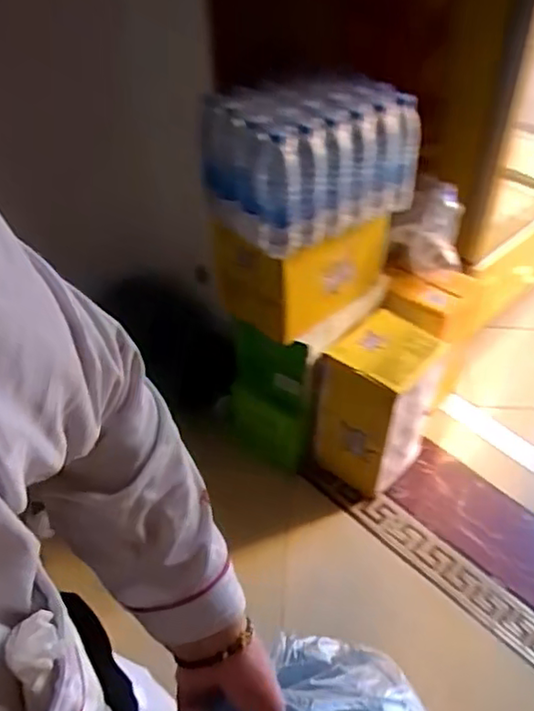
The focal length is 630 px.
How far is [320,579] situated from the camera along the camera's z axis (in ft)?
4.944

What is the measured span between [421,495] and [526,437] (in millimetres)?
453

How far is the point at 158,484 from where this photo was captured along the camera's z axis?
0.413m

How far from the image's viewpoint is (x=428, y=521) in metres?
1.552

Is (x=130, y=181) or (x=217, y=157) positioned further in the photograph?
(x=130, y=181)

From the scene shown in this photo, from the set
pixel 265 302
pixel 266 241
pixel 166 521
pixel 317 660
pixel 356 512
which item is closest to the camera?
pixel 166 521

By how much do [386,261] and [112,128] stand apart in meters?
0.738

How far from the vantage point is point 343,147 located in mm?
1225

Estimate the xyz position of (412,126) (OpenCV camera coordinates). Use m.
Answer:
(0.296, -0.444, 1.303)

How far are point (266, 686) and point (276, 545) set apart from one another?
1137mm

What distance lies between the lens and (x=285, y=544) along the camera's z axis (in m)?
1.569

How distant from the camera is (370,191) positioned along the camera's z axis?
1.385 meters

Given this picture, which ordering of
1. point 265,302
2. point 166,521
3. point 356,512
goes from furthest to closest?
point 356,512
point 265,302
point 166,521

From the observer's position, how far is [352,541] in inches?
61.07

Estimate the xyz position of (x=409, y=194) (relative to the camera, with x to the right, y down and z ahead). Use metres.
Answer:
(0.313, -0.337, 1.387)

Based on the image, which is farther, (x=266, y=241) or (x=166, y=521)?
(x=266, y=241)

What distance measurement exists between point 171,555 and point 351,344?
1.100 metres

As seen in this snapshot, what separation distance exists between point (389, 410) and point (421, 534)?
35.2cm

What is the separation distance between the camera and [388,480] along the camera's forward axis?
1603 mm

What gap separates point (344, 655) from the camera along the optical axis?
583mm

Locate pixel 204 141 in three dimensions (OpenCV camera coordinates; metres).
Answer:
(-0.107, -0.398, 1.322)

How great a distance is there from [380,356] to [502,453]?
1.952ft

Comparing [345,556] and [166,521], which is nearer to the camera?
[166,521]
